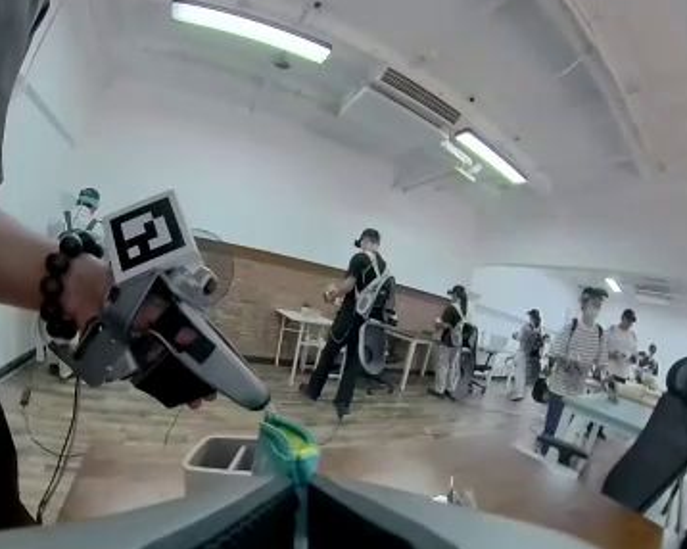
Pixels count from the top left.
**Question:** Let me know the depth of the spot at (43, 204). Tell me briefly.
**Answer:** 190 centimeters, roughly.

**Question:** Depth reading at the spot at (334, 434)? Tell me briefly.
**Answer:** Roughly 201 centimeters from the viewpoint.

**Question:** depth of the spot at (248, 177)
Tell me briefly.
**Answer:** 326 centimeters, roughly.

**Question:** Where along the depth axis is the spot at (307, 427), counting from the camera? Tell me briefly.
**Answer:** Roughly 203 centimeters.

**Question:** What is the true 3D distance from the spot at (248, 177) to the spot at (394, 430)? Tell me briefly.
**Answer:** Straight line: 312 centimeters.

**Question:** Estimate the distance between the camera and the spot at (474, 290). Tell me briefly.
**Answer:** Approximately 505 centimeters.

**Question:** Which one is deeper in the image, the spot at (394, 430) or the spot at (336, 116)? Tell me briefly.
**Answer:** Looks like the spot at (336, 116).

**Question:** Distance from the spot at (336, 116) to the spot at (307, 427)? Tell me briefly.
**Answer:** roughly 333 centimeters

